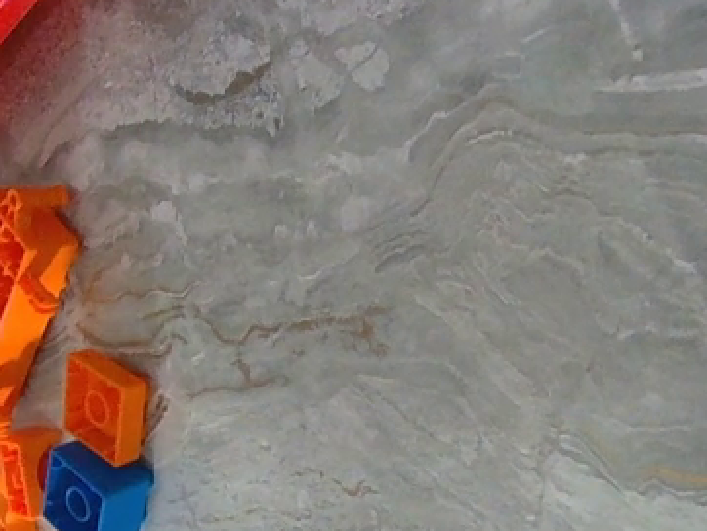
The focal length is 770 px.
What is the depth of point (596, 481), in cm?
18.5
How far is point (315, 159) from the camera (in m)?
0.21
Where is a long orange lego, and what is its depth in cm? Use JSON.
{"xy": [20, 252], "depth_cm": 26.4}
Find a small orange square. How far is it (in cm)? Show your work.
Position in the image: (106, 395)
Edges: (100, 456), (109, 359)
Size in pixels = sqrt((109 - 100)^2 + (456 - 359)^2) = 97 px
Physical size ≈ 3.5 cm
Distance from the camera = focal length * physical size / size in pixels = 770 * 3.5 / 97 = 27.8 cm
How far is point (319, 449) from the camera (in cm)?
23.2
